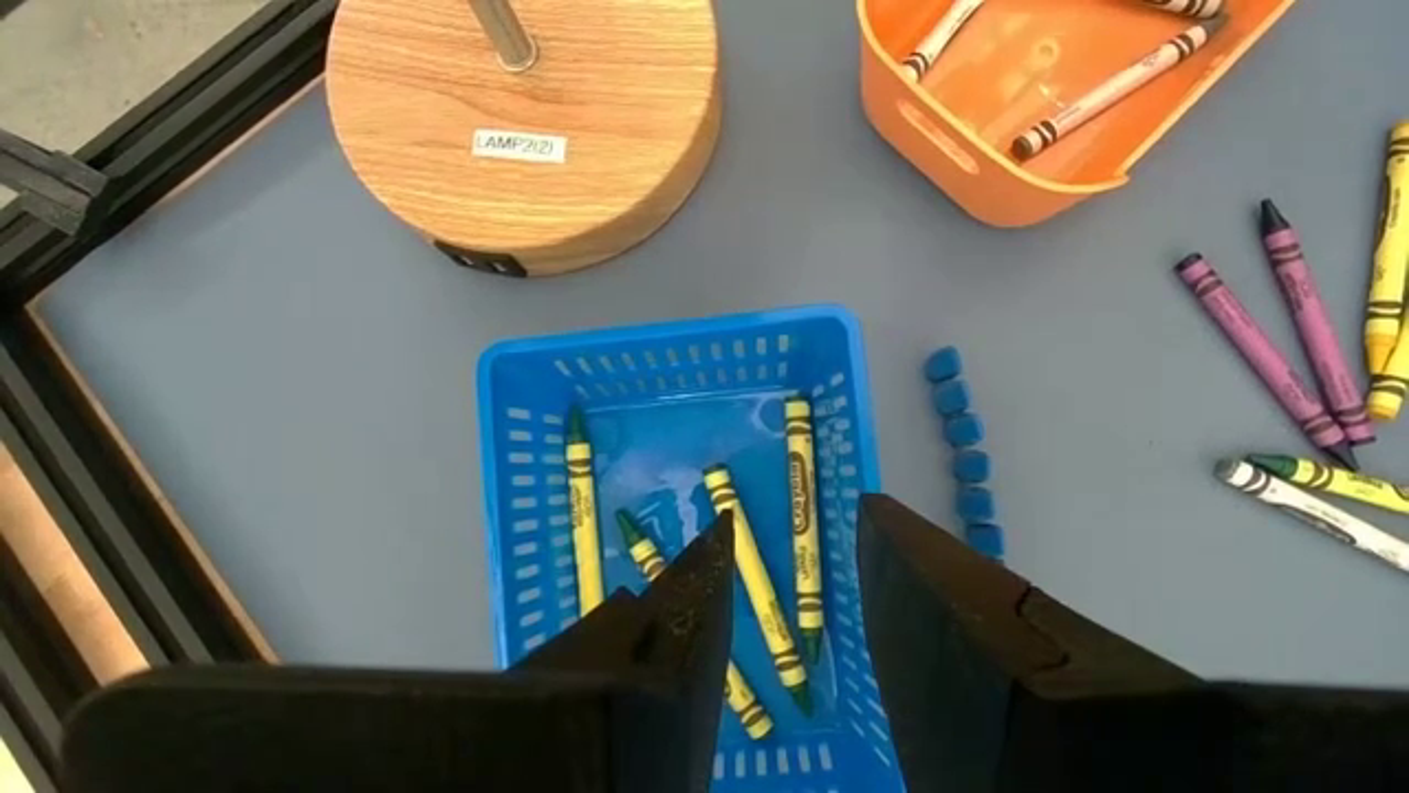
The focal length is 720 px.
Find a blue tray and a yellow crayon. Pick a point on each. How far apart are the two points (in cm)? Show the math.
Blue tray: at (676, 384), depth: about 24.7 cm
Yellow crayon: at (760, 591), depth: about 24.6 cm
Offset across the image: about 7.7 cm
Depth offset = 24.7 - 24.6 = 0.1 cm
Straight-line distance = sqrt(offset across the image^2 + depth offset^2) = sqrt(7.7^2 + 0.1^2) = 7.7 cm
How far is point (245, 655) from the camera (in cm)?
25.7
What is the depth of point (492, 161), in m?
0.241
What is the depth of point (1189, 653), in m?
0.244
